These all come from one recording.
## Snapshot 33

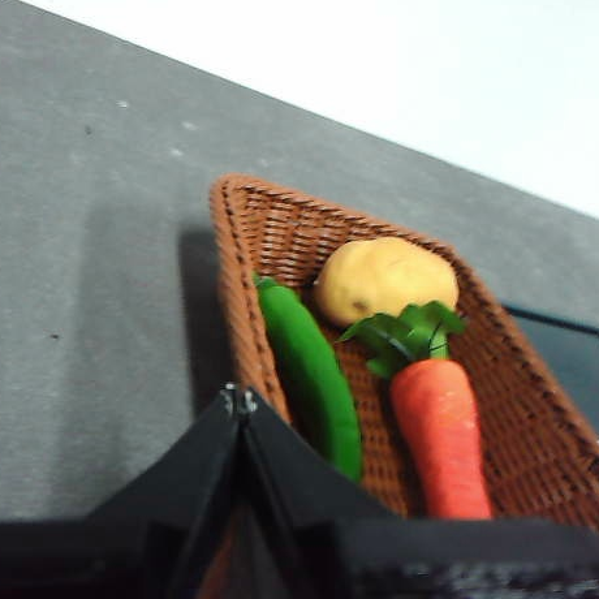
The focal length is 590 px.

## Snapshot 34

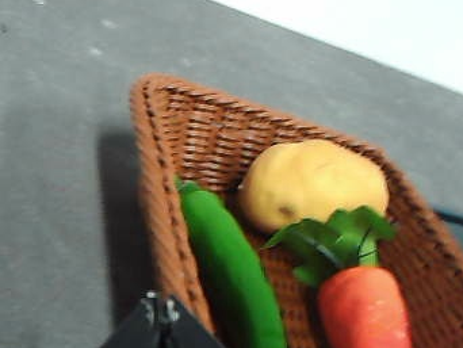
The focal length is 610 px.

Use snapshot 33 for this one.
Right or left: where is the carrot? right
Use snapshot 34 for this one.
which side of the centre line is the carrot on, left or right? right
